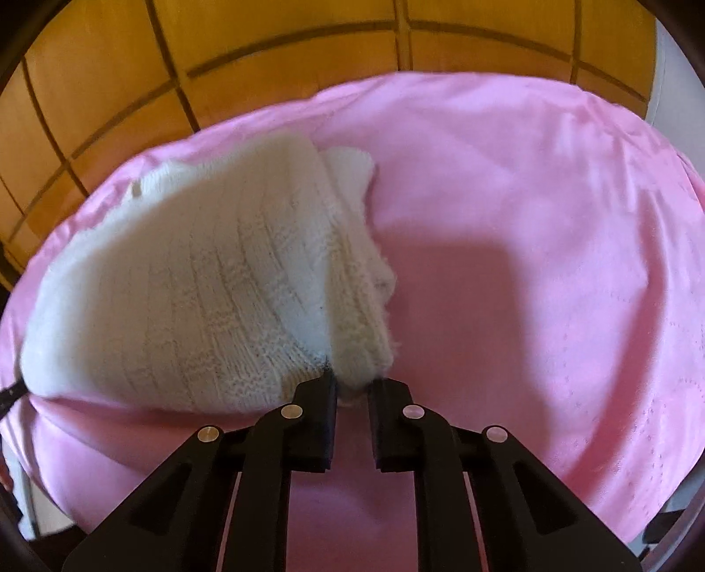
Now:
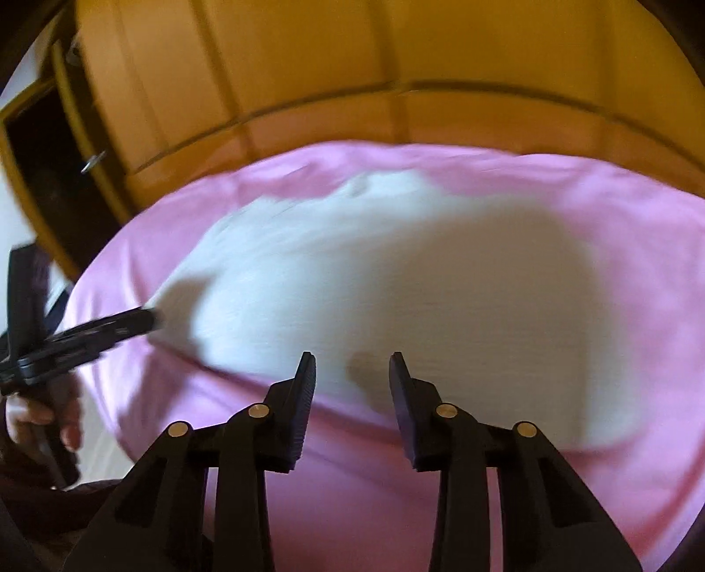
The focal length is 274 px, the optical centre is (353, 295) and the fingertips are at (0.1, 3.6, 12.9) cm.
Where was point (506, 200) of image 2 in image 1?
[249, 148]
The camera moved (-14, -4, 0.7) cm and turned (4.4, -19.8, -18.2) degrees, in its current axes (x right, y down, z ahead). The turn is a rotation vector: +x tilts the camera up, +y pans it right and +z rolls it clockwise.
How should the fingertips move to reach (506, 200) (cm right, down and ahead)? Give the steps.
In image 1: (249, 148)
Lens distortion: too large to triangulate
Estimated depth ≈ 25.3 cm
Right of the camera ≈ 16.8 cm
Down from the camera ≈ -10.4 cm
From the fingertips = (right, down, depth) − fingertips = (16.8, -10.4, 25.3) − (0.1, 3.6, 12.9) = (16.7, -14.0, 12.4) cm
Would closing now pinch that exact spot? no
